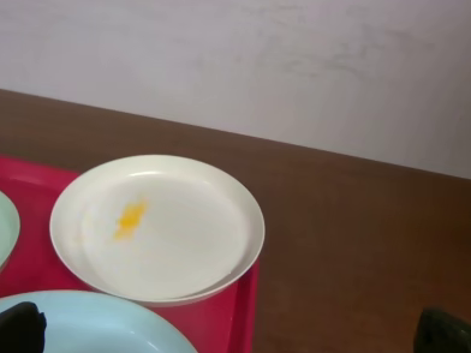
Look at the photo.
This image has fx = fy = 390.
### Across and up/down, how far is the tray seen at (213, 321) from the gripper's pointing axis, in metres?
In the gripper frame, pointing the fingers straight at the tray seen at (213, 321) calls for a shift of 0.012 m left and 0.147 m down.

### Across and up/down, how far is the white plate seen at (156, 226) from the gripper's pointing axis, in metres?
Move the gripper 0.068 m left and 0.119 m down.

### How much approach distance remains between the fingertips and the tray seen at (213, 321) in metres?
Roughly 0.152 m.

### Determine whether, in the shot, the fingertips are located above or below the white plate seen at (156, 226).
The fingertips appear below the white plate seen at (156, 226) in the shot.

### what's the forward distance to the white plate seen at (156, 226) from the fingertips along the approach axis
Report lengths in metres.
About 0.243 m along the axis.

